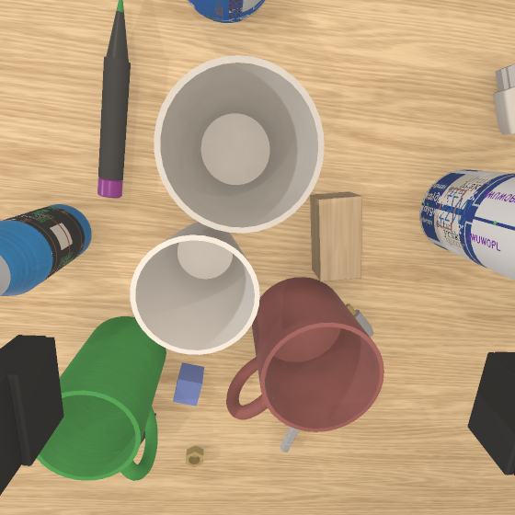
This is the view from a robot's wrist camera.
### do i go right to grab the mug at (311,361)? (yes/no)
Yes

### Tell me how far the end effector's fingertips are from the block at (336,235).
19.5 centimeters

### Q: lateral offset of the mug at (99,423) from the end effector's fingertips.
11.8 centimeters to the left

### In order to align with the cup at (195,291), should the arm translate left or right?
Left

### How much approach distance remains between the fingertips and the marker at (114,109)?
19.5 centimeters

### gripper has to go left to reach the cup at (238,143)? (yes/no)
Yes

